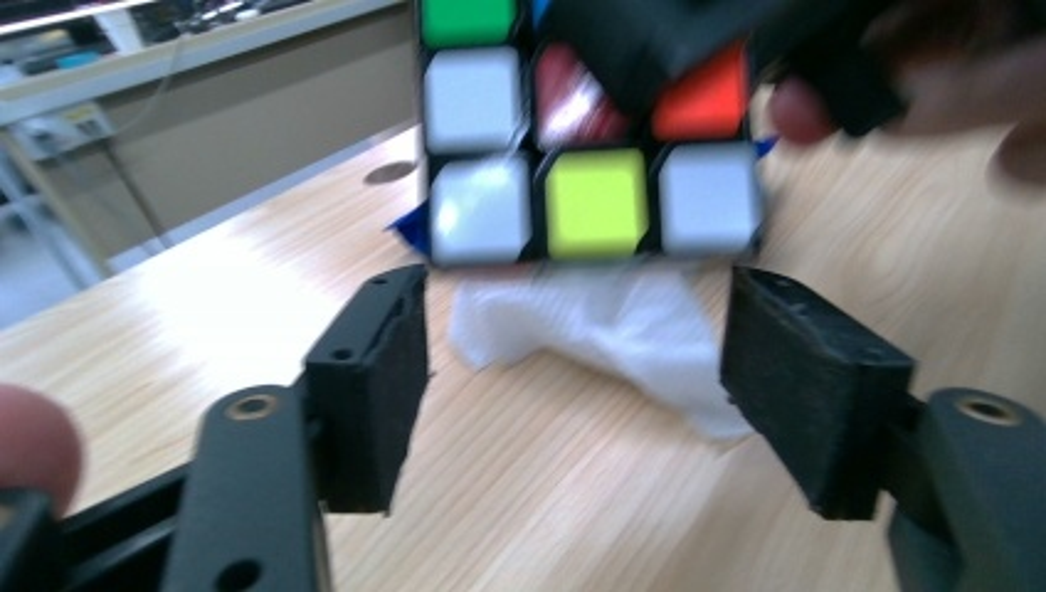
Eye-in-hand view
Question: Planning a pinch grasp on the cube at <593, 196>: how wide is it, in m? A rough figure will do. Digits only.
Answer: 0.02

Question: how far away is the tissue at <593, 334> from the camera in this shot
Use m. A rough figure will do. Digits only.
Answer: 0.22

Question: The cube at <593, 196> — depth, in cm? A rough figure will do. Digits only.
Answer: 10

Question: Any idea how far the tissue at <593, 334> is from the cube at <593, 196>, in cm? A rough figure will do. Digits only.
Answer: 13

